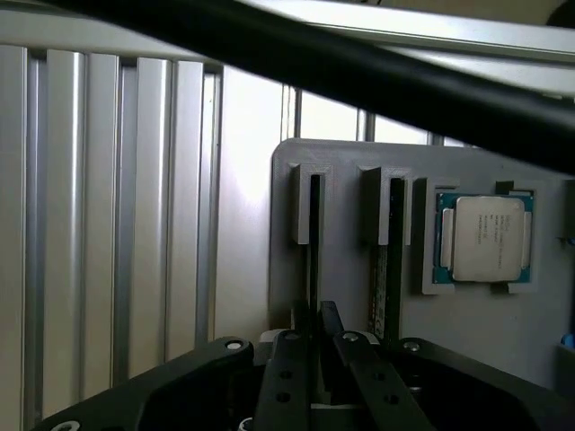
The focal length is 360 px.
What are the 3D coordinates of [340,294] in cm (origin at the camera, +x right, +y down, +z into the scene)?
(2.8, 3.8, 18.0)

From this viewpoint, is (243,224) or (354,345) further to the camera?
(243,224)

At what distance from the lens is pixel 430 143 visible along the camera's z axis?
0.190m

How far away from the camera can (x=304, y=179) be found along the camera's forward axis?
153mm

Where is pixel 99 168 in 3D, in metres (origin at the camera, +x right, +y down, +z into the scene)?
(-0.089, -0.024, 0.168)

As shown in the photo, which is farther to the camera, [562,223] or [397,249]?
[562,223]

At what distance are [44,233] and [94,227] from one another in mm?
24

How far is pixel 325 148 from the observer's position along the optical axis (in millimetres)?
178

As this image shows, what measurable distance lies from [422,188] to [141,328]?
15.5cm

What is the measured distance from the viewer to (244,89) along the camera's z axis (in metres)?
0.175

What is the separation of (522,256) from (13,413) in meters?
0.259

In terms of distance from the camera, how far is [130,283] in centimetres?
17.2

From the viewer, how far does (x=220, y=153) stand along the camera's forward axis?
175 mm

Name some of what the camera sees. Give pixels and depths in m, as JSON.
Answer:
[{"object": "grey holder", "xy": [346, 269], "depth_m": 0.180}, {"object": "square silver processor", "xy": [485, 238], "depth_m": 0.173}, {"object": "ram", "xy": [314, 243], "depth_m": 0.162}]

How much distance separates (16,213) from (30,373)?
76mm

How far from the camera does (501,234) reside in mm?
174

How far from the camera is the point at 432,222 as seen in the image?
17.3cm

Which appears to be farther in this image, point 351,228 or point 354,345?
point 351,228
